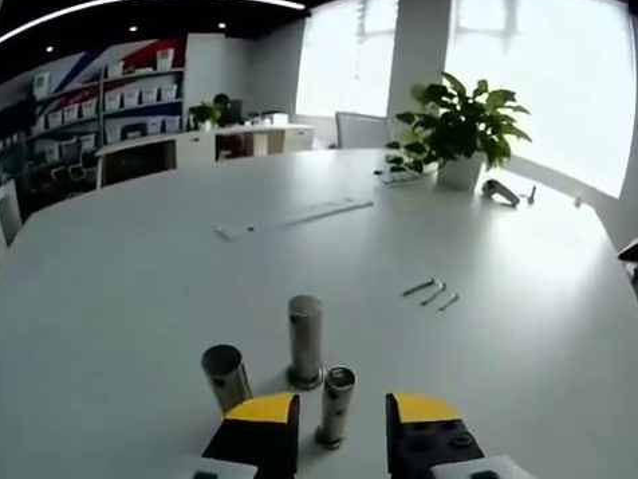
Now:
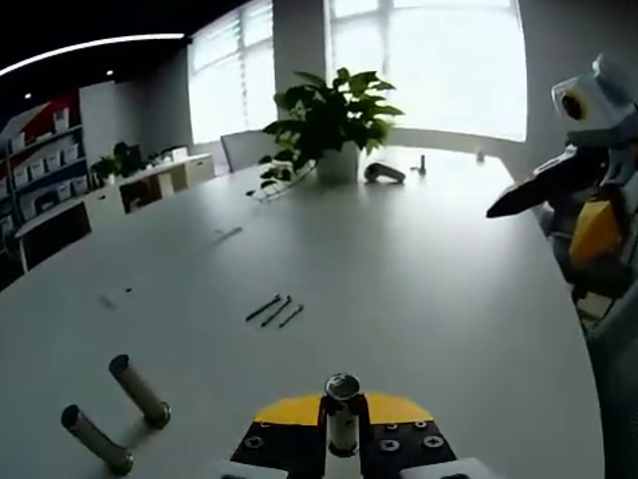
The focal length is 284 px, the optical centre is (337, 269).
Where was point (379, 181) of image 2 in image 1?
[494, 199]
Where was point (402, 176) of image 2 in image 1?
[517, 200]
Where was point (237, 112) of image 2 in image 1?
[348, 93]
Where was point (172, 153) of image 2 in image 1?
[273, 117]
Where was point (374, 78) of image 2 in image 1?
[512, 99]
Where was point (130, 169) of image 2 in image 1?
[228, 121]
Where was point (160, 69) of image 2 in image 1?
[273, 33]
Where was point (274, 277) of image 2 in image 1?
[420, 260]
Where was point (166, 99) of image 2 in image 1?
[276, 65]
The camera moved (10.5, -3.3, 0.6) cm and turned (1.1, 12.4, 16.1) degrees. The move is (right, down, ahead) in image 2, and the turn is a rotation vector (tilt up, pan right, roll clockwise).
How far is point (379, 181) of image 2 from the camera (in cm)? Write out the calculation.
In image 1: (494, 199)
Lens distortion: too large to triangulate
Depth ~ 81.4 cm
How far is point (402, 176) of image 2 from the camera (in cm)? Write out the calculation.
In image 1: (517, 200)
Lens distortion: too large to triangulate
Depth ~ 80.0 cm
